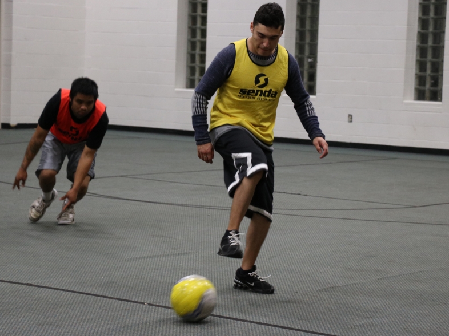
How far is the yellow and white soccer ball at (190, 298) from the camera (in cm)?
363.3
